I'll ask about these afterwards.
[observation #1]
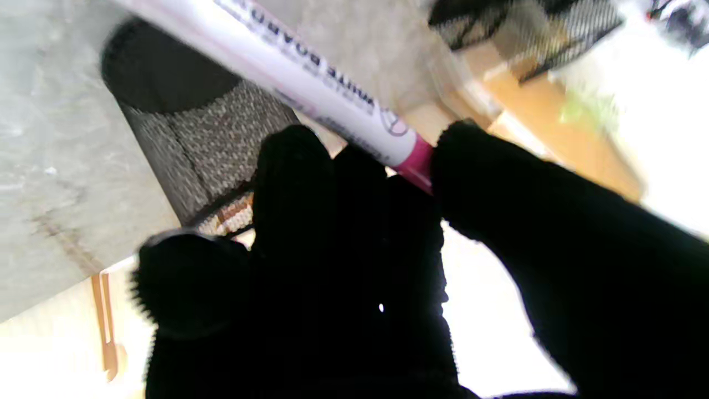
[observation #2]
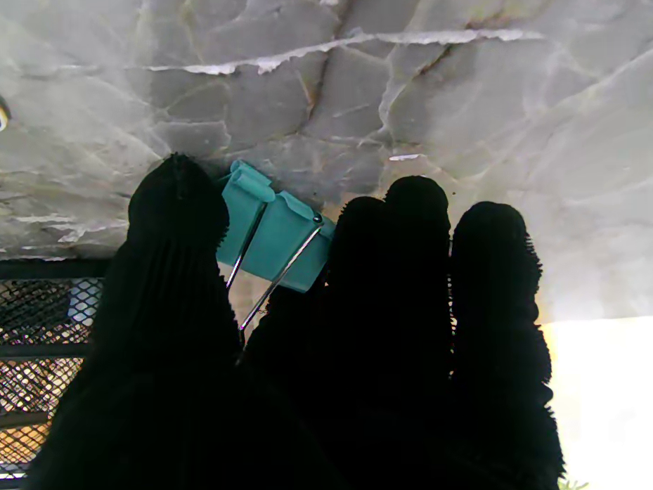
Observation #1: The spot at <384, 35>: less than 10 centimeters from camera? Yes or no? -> No.
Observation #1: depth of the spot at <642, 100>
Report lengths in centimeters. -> 62
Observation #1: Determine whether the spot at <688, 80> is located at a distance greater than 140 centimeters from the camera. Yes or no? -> No.
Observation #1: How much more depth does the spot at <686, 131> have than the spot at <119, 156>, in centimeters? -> 40
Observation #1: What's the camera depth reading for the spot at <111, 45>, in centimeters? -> 14
